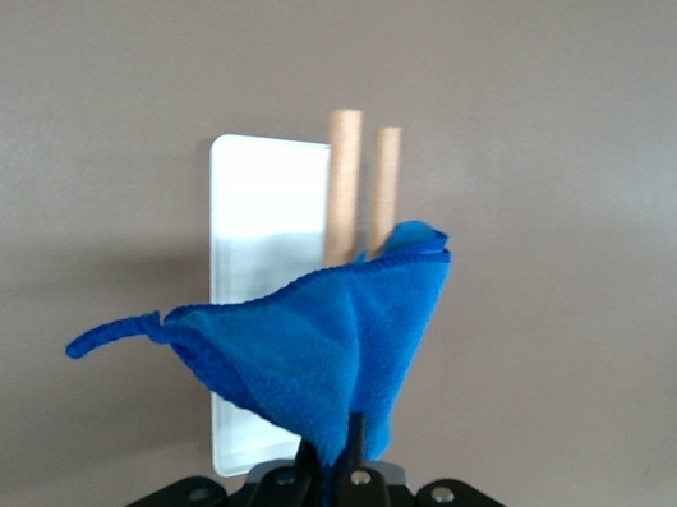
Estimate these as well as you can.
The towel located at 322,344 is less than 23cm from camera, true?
yes
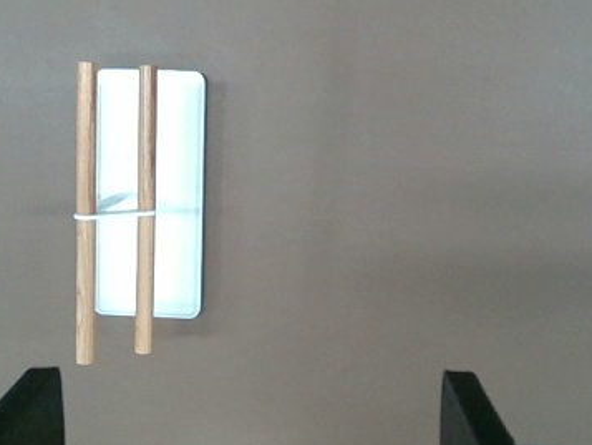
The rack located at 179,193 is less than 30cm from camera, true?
no
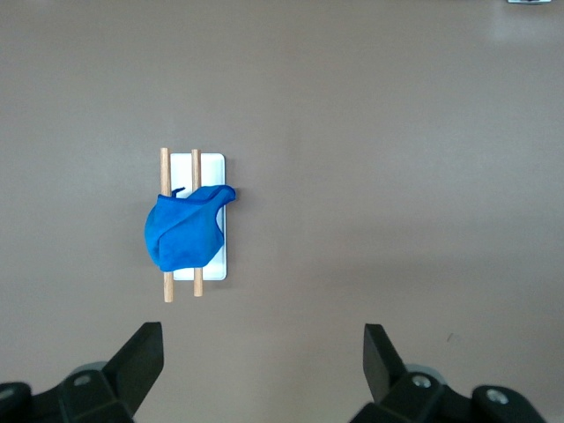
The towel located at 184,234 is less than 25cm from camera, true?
no
